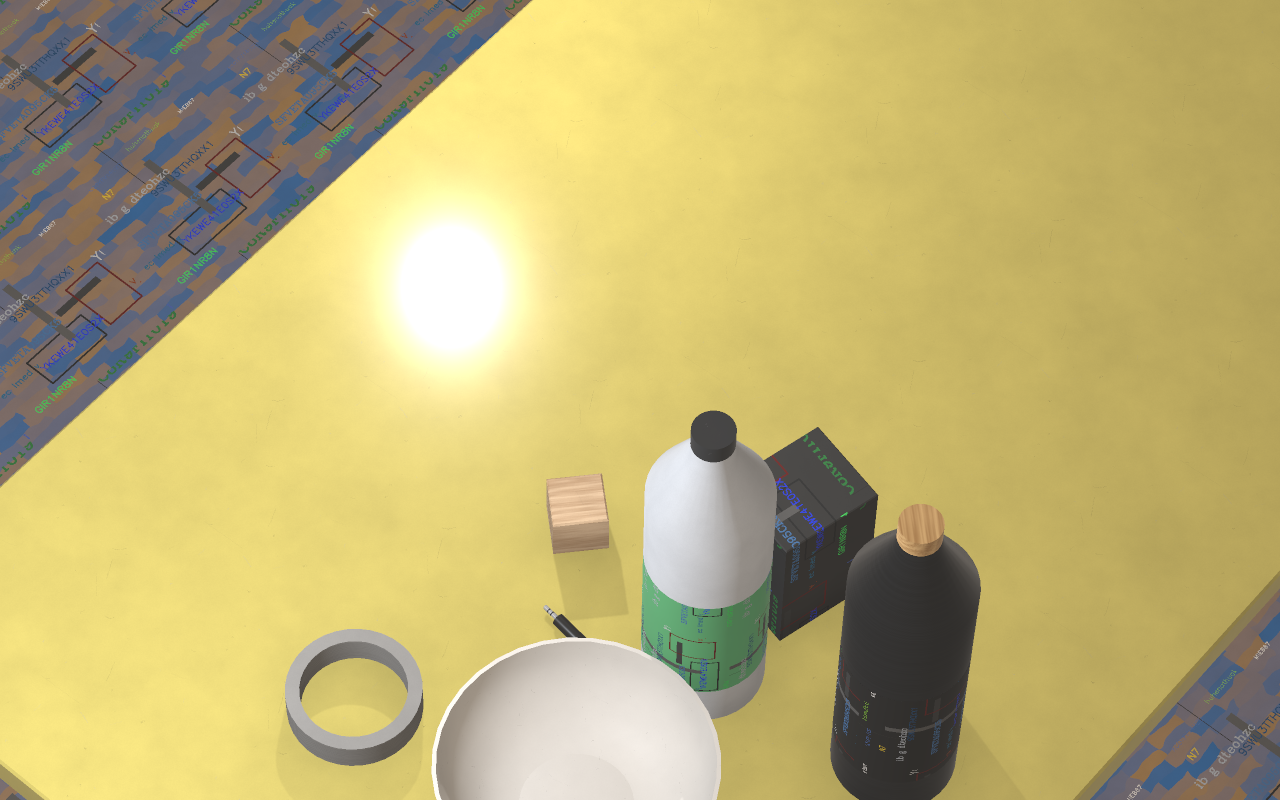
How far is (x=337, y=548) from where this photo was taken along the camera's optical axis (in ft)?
10.713

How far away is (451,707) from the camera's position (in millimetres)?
3123

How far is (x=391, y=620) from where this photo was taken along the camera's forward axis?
3.234m

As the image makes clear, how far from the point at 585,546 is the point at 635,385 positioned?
146mm

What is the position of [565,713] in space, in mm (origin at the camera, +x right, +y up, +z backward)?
(-52, -219, -3178)

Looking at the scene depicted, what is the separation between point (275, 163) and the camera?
181.47 inches

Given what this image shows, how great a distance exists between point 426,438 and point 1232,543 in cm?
58.7

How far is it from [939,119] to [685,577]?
0.587 m

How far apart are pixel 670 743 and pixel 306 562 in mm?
304

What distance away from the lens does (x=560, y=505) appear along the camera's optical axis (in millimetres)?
3240

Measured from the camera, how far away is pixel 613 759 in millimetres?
3171

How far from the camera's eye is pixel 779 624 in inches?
126.38

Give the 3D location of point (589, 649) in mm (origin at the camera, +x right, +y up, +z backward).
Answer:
(-35, -173, -3159)

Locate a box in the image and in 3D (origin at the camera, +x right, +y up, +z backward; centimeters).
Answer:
[815, 529], at (12.1, -8.9, -313.4)

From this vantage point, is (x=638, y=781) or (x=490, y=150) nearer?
(x=638, y=781)

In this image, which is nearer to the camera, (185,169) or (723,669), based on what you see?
(723,669)

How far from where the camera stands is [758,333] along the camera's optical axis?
3369 mm

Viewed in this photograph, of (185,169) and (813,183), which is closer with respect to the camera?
(813,183)
